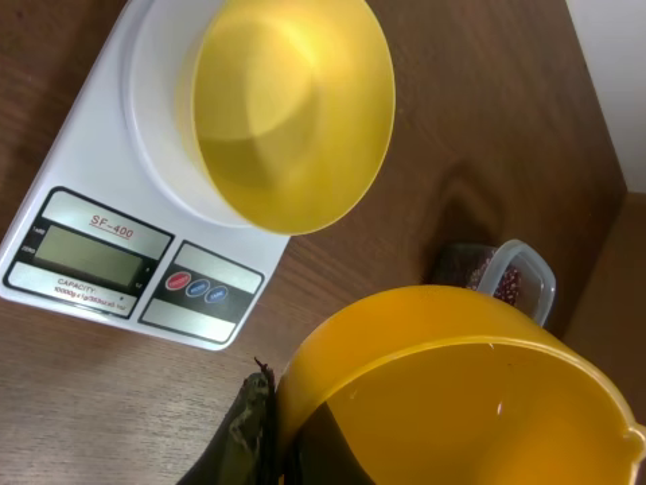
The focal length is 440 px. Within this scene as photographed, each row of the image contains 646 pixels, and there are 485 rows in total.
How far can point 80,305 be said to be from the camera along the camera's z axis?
8.77 inches

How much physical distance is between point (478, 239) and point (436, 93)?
0.637ft

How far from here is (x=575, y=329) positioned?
2.757 ft

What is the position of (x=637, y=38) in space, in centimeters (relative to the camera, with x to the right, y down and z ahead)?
(36.1, -23.5, 52.8)

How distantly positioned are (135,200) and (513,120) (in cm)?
44.1

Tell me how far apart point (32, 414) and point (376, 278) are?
0.284 m

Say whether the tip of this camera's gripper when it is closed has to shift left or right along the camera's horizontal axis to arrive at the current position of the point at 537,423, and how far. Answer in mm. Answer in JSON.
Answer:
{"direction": "right", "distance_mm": 67}

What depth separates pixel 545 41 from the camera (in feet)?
1.683

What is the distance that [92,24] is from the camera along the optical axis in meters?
0.208

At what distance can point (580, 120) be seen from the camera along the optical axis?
24.99 inches

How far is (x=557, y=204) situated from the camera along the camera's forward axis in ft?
2.144

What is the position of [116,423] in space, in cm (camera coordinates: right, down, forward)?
(-13.3, 11.7, 27.1)

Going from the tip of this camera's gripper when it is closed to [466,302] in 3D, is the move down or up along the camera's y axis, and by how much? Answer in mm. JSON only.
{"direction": "up", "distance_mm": 21}

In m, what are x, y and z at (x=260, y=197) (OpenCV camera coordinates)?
(-0.035, -0.025, 0.241)

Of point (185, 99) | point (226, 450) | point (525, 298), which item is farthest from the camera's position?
point (525, 298)

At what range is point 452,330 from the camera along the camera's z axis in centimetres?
8.6

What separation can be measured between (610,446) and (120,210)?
21.6 centimetres

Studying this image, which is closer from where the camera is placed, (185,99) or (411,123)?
(185,99)

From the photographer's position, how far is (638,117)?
0.656m

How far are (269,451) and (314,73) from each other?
227mm

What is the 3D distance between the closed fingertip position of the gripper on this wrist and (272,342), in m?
0.256

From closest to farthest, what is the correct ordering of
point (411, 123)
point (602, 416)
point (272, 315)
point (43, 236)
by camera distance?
1. point (602, 416)
2. point (43, 236)
3. point (272, 315)
4. point (411, 123)

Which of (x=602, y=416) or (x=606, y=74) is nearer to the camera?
(x=602, y=416)

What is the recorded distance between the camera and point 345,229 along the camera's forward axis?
368 millimetres

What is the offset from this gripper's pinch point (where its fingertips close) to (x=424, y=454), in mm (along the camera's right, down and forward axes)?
(39, 31, 40)

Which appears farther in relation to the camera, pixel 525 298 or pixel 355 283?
pixel 525 298

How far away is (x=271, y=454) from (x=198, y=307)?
216 millimetres
